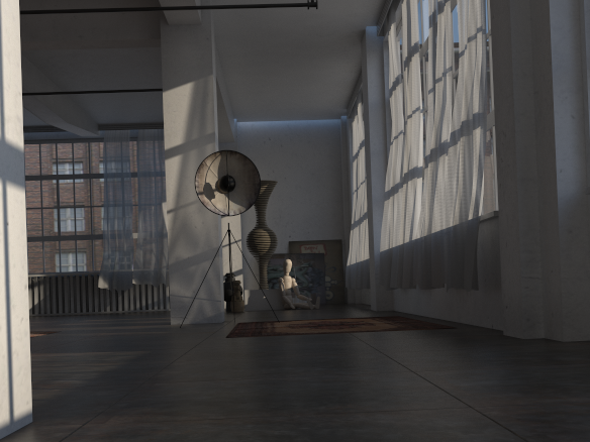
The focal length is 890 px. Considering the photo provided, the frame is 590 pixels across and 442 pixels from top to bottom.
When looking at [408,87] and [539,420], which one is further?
[408,87]

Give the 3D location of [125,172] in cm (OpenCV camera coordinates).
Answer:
(-358, -102, 1916)

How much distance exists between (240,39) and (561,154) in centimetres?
861

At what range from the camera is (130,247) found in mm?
18808

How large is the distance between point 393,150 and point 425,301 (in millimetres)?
2548

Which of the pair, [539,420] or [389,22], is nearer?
[539,420]

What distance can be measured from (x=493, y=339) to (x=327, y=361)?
1545 mm

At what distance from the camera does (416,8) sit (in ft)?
32.0

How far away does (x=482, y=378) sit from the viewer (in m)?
3.26

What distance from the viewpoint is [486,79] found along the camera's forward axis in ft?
21.4

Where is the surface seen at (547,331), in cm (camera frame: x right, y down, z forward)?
(152, 66, 530)

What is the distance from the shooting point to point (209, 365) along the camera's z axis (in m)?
4.35

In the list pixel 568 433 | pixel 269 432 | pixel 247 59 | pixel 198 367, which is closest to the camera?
pixel 568 433

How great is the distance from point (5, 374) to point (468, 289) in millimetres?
4470

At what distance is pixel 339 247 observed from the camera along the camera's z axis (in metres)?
19.3

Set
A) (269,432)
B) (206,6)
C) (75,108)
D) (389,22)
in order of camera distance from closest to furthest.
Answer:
1. (269,432)
2. (206,6)
3. (389,22)
4. (75,108)

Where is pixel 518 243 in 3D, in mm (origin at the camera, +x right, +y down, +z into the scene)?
(1367, 139, 5423)

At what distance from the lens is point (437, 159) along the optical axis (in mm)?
8013

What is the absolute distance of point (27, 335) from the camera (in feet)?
8.61

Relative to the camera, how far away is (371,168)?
1258cm

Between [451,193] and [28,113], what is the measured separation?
40.7ft

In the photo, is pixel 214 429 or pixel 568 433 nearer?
pixel 568 433

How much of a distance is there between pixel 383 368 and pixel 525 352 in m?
0.93
